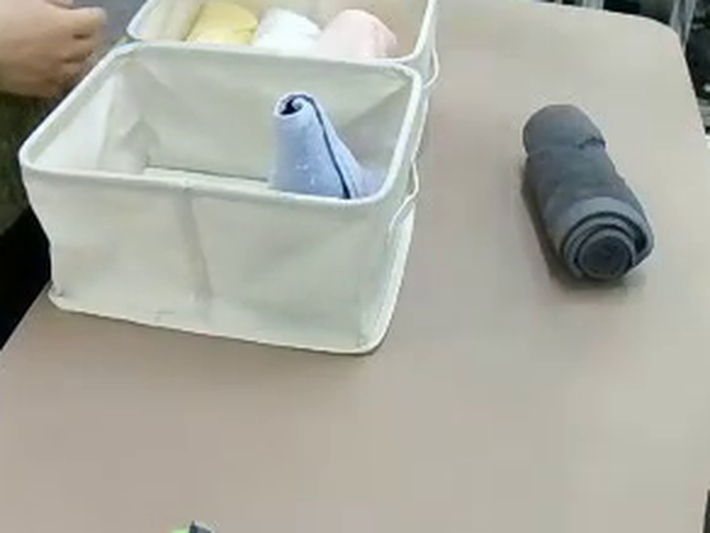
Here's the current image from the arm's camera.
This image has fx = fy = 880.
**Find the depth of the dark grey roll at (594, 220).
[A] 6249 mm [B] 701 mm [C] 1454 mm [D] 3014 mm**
B

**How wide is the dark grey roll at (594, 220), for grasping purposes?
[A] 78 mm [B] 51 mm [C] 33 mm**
A

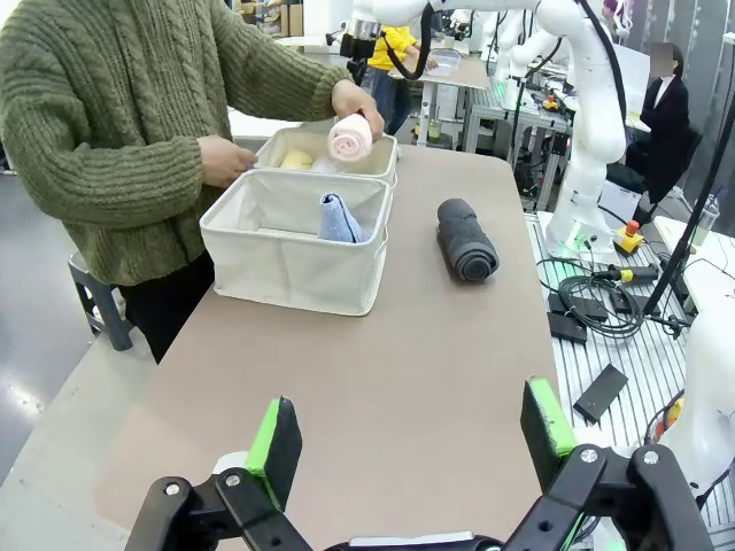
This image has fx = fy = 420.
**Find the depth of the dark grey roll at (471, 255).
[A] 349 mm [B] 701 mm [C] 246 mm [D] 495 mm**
B

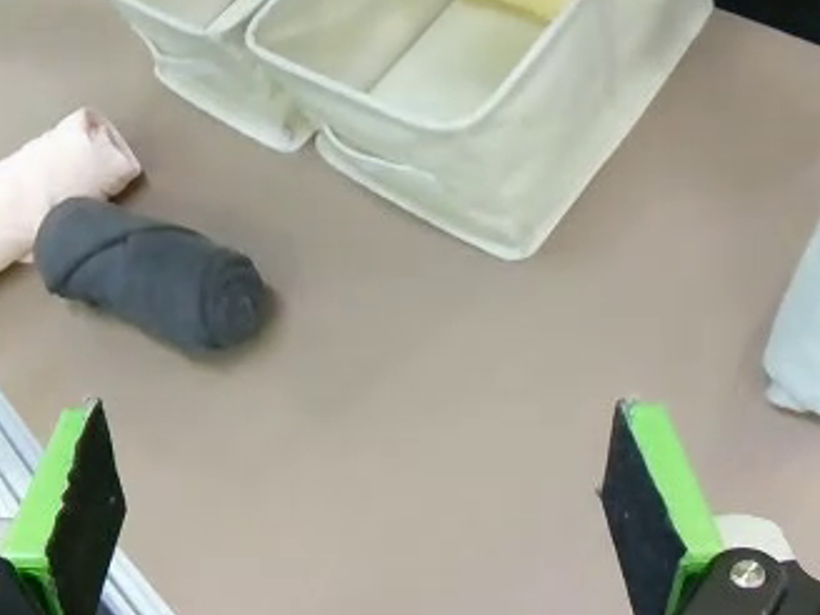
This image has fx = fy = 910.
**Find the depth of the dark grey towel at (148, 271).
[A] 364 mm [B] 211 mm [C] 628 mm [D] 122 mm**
C

